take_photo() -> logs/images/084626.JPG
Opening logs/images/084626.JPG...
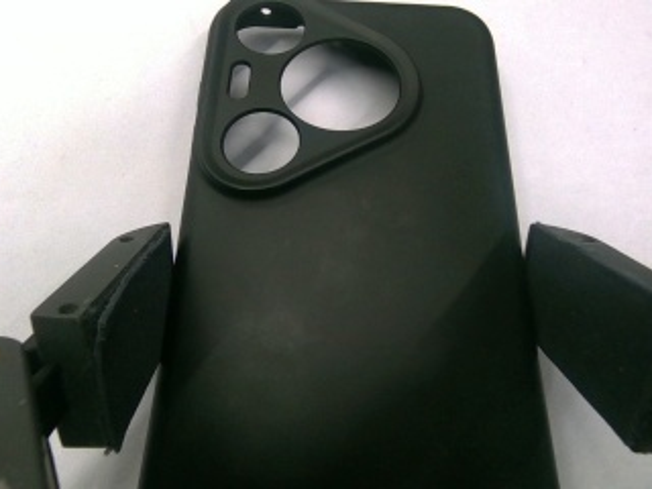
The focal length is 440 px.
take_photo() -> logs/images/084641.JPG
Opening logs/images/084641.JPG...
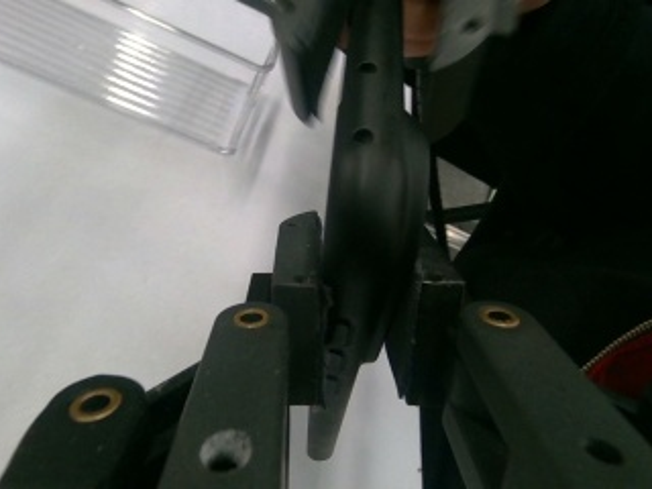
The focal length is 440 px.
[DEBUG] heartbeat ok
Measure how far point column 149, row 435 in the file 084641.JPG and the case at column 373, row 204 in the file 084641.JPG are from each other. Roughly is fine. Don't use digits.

Fifty-one millimetres

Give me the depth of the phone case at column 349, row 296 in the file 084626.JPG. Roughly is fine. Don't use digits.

Eighty-three millimetres

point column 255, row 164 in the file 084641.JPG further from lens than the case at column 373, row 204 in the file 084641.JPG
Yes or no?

Yes

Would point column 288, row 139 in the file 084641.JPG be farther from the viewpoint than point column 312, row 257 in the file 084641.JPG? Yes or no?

Yes

